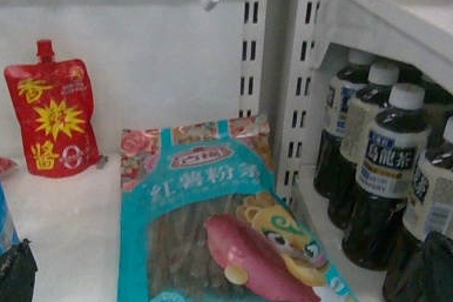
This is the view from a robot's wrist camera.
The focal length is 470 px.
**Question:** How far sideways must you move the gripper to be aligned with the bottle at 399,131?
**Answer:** Right: 207 mm

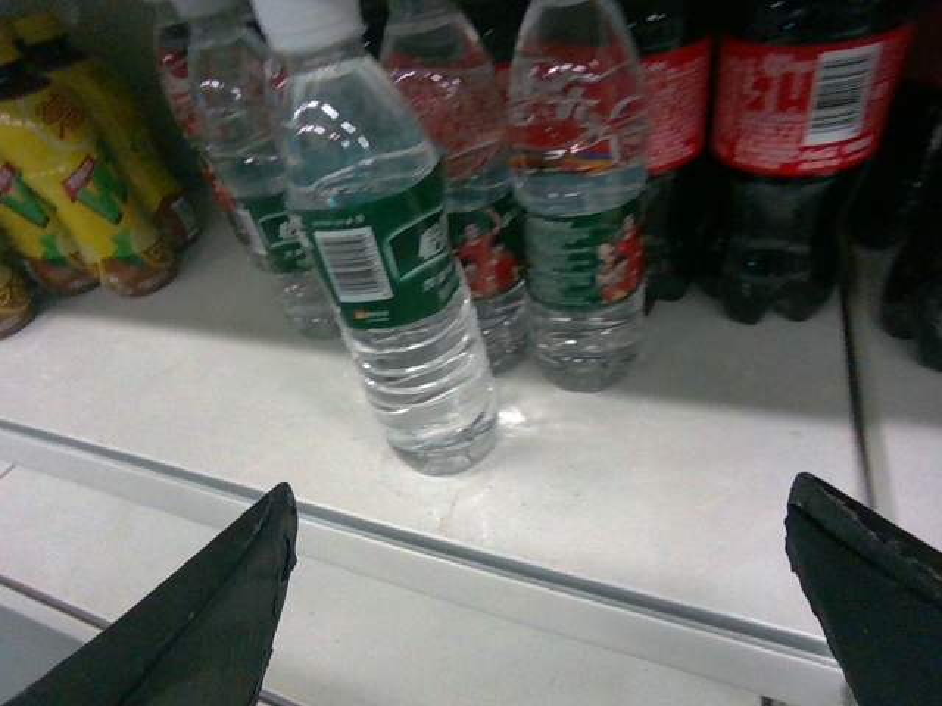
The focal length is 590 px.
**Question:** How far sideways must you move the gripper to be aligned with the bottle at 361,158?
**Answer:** Left: 53 mm

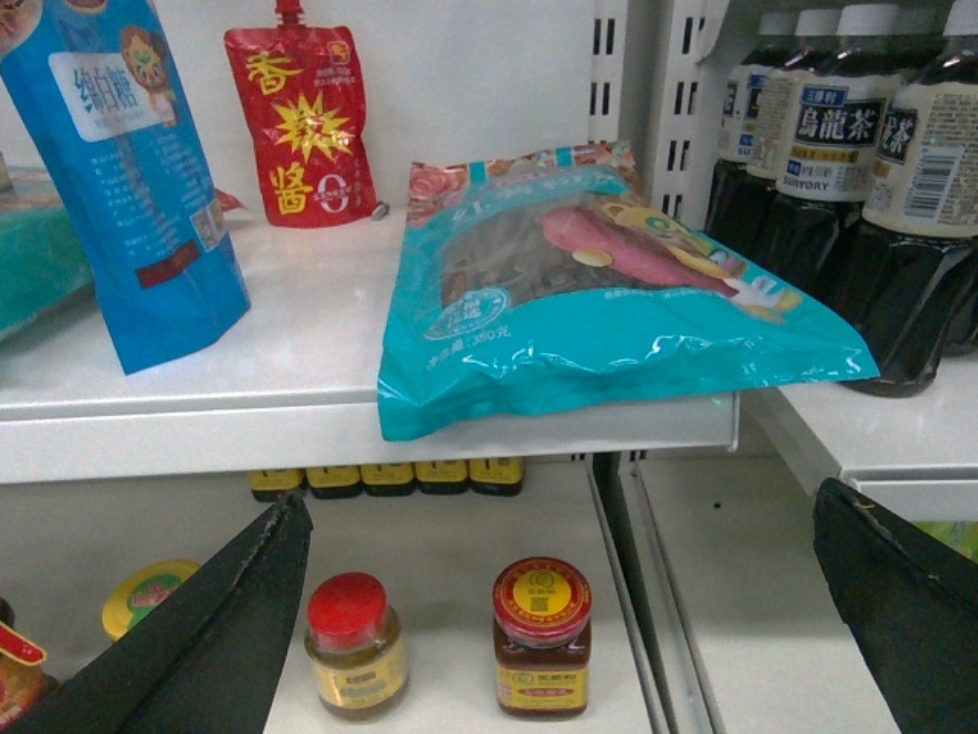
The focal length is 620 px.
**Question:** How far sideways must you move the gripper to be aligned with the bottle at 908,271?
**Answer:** Right: 220 mm

